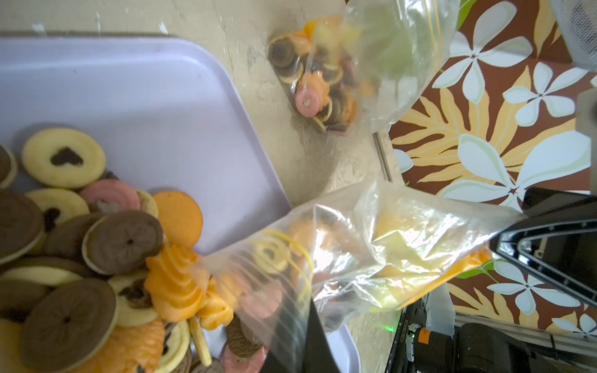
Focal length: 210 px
need distance the spot at pixel x=538, y=125 to the spot at pixel x=187, y=135
(in cm) Roughly is fine. Spell it out. -> fifty-eight centimetres
For this image, determine the depth of the spot at pixel x=187, y=135. (in cm) Roughly is fine. Spell it out. -> sixteen centimetres
Let me know the depth of the spot at pixel x=539, y=290. (in cm) Roughly is fine. Spell it out. -> forty-eight centimetres
I'm wondering how far the spot at pixel x=162, y=193 is from the spot at pixel x=106, y=248. (in cm) Roughly is fine. Spell it out. -> five centimetres
The spot at pixel x=127, y=130 is how far from the camera (cm)? Roughly is fine. Spell it out. -> fourteen centimetres
Distance from camera: which is greater, the spot at pixel x=538, y=125 or the spot at pixel x=106, y=248? -> the spot at pixel x=538, y=125
How far does the spot at pixel x=403, y=336 lie from the point of view of this shot (cm)? Roughly is fine. Spell it out. -> thirty-seven centimetres
